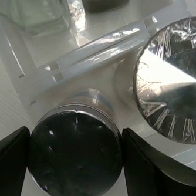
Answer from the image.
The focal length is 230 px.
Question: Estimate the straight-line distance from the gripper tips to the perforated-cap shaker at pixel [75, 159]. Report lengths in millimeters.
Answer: 25 millimeters

